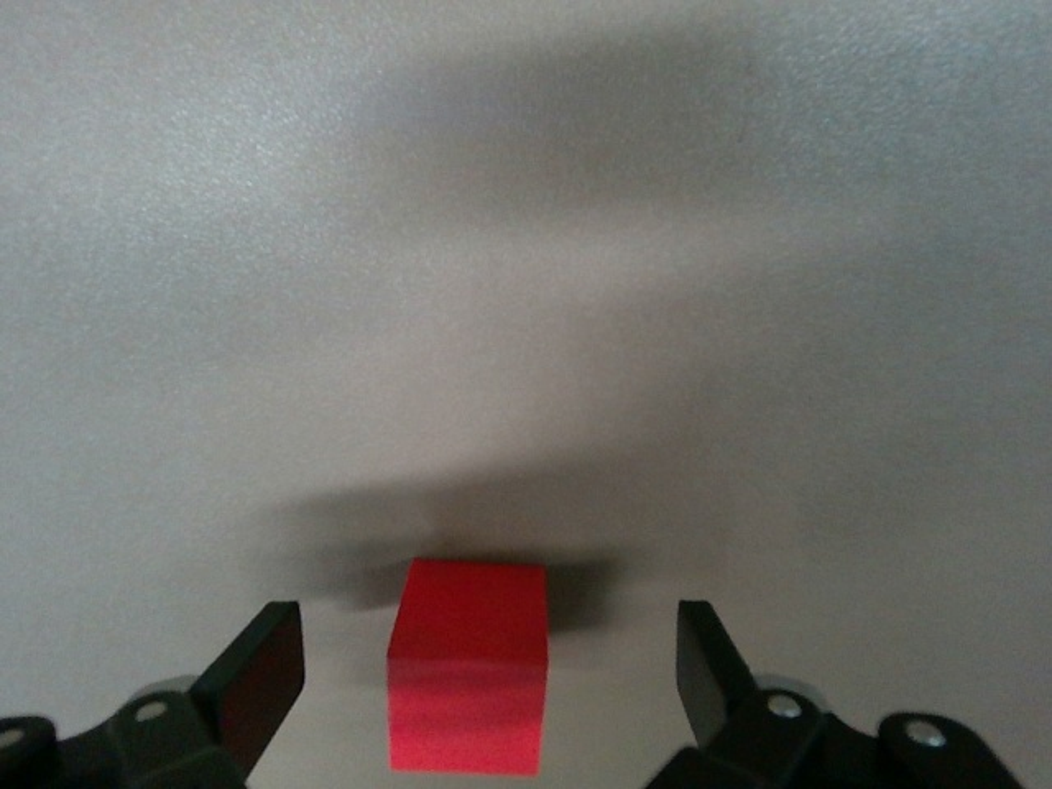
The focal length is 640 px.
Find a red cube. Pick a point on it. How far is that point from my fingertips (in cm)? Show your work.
Where the fingertips would meet: at (491, 642), depth ≈ 16.4 cm
Red cube: at (467, 687), depth ≈ 13.4 cm
Forward = object depth - fingertip depth = 13.4 - 16.4 = -3.0 cm
Right of the fingertips ≈ -0.3 cm
Down from the fingertips ≈ -0.2 cm
Total distance = sqrt(forward^2 + right^2 + down^2) = sqrt((-3.0)^2 + (-0.3)^2 + (-0.2)^2) = 3.0 cm
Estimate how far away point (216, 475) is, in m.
0.15
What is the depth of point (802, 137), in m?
0.12
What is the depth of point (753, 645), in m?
0.17
